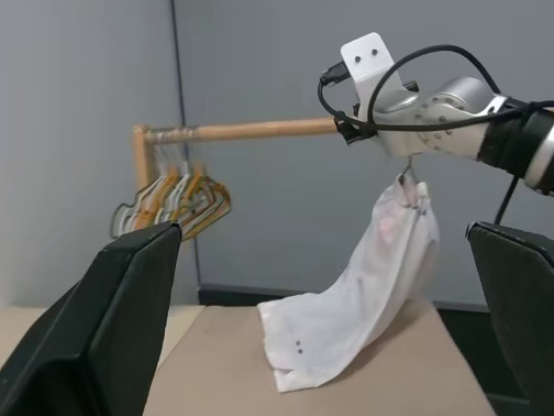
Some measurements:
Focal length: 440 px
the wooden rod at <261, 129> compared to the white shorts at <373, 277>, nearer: the white shorts
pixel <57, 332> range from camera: 0.06 meters
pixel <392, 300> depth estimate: 0.58 meters
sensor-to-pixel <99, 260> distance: 0.08 meters
